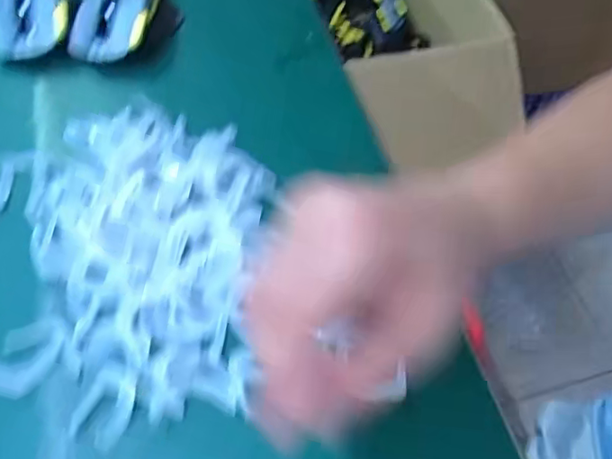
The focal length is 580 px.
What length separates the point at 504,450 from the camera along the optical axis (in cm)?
31.6

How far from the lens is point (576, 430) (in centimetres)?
45.3

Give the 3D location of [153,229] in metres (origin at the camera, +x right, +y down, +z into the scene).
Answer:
(-0.098, 0.000, 0.382)

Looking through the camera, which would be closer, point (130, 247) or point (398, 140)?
point (130, 247)

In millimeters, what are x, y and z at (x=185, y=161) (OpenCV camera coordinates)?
(-86, -49, 425)

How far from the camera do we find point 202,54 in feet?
1.620

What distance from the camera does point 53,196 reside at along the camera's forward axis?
1.322 ft

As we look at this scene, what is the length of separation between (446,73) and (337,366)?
491 millimetres

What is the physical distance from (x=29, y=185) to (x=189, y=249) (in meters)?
0.130

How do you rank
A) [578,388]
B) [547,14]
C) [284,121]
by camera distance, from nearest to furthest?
[284,121]
[547,14]
[578,388]

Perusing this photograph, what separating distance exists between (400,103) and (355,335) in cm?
47.8

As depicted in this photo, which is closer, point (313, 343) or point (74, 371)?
point (313, 343)

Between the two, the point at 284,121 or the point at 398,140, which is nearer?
the point at 284,121

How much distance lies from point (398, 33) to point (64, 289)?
65.8 cm

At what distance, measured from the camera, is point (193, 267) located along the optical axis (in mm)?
368

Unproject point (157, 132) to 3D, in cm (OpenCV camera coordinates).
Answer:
(-10.8, -7.1, 43.6)

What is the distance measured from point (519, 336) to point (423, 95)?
62.1cm

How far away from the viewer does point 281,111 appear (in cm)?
48.3

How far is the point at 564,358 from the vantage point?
108.5 cm

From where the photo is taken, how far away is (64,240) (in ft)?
1.255

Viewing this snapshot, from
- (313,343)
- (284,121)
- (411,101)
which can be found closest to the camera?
(313,343)

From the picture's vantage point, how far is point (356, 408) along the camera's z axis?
0.215 metres

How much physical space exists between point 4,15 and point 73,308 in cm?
29.3
